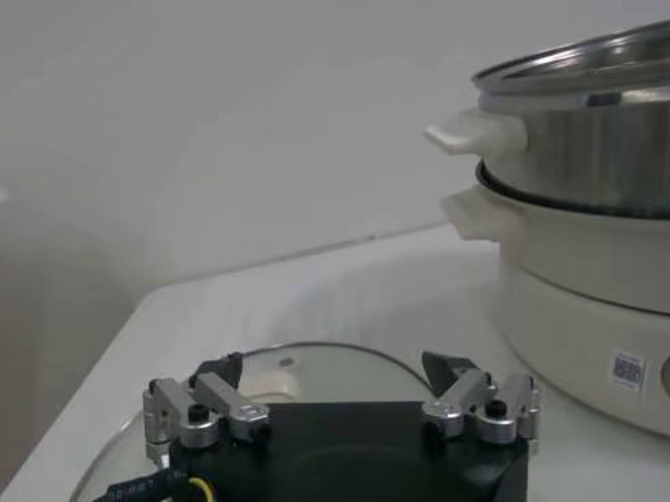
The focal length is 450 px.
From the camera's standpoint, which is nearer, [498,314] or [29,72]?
[498,314]

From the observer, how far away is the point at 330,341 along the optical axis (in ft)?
1.49

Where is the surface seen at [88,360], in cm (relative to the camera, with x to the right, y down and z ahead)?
(-42.6, 18.9, 74.3)

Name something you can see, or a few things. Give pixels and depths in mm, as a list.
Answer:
- steamer [633,150]: 225 mm

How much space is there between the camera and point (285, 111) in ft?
2.01

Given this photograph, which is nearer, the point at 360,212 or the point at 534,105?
the point at 534,105

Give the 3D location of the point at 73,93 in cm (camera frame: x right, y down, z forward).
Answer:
(-35.4, -21.3, 58.5)

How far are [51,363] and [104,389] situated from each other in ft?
1.23

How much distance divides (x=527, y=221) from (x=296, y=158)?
0.40 meters

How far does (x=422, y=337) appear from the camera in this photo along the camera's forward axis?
0.42 m

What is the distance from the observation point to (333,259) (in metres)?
0.65

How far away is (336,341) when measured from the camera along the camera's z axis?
0.45 meters

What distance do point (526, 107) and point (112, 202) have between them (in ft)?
1.90

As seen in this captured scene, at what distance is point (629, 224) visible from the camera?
0.764 ft

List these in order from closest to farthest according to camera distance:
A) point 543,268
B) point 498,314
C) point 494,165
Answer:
point 543,268 < point 494,165 < point 498,314

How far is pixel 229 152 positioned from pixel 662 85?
1.684 feet

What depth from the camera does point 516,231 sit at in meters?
0.30

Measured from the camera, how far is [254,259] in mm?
690
